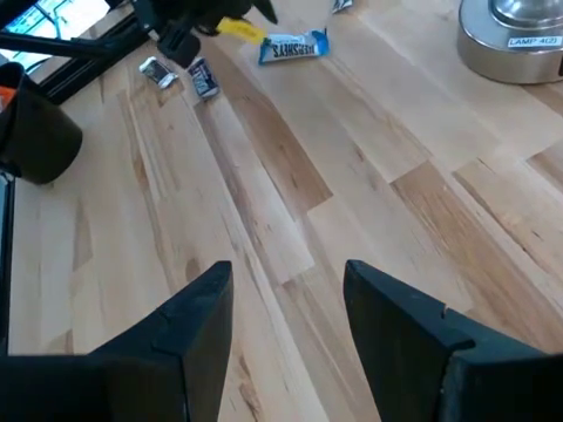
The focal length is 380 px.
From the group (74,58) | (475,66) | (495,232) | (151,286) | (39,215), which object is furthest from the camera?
(74,58)

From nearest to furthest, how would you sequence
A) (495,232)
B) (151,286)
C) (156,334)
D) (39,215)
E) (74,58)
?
(156,334) < (495,232) < (151,286) < (39,215) < (74,58)

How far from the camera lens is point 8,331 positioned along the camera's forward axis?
0.429 meters

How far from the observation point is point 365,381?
271mm

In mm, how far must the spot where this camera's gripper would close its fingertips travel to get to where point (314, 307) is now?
209

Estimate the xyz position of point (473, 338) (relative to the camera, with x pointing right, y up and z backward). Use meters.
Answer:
(0.032, -0.021, -0.064)

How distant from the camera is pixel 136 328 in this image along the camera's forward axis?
65 millimetres

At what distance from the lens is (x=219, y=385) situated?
8.7cm

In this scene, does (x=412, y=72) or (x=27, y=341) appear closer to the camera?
(x=412, y=72)

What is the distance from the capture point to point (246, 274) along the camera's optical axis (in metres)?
0.345

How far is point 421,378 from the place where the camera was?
0.067 meters

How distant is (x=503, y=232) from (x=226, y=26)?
1.045ft

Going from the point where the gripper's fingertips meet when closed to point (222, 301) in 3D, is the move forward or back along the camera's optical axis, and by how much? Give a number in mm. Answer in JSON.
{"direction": "back", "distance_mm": 26}

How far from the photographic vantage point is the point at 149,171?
46.1 centimetres

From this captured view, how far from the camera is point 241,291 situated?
339 mm

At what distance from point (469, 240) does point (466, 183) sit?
49mm

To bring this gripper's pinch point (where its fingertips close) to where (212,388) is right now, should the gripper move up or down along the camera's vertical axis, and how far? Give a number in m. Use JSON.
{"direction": "down", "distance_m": 0.019}

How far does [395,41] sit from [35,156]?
1.566 ft

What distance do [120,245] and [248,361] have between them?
0.212 m

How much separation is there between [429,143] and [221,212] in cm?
20.7

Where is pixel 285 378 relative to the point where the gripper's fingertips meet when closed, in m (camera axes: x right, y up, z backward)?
(-0.001, -0.110, -0.182)

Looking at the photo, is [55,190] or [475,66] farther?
[55,190]

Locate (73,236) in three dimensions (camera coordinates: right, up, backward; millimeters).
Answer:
(-263, -32, -461)

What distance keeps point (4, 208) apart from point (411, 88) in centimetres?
58.9

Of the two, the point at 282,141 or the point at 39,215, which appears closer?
the point at 282,141

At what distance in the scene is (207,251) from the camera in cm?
37.4

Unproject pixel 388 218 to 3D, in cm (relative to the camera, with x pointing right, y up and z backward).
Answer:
(8.8, -0.6, -32.0)
